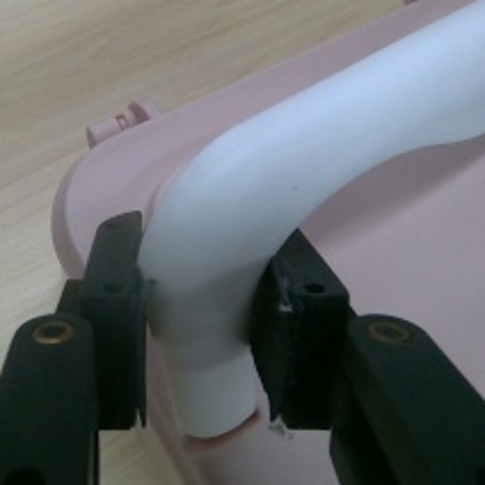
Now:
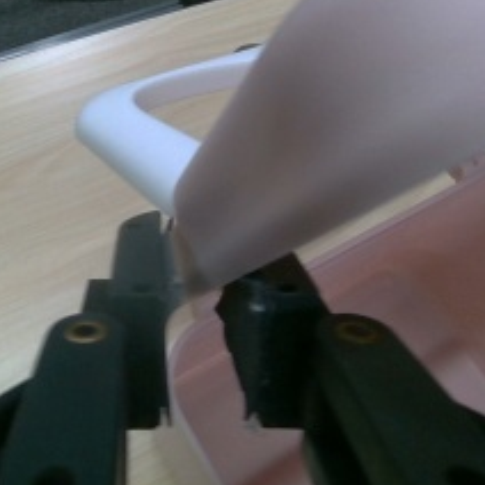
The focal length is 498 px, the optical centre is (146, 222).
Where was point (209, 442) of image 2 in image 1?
hidden
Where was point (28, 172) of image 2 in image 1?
out of view
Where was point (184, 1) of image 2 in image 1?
out of view
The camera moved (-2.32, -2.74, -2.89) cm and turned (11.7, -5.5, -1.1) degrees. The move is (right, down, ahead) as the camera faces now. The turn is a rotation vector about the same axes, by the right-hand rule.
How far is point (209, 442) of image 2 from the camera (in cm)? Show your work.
Match in image 1: hidden, so can't triangulate
Depth by eye ≈ 28.2 cm
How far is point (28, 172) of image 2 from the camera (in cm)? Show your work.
Match in image 1: out of view, so can't triangulate
Depth by eye ≈ 35.6 cm
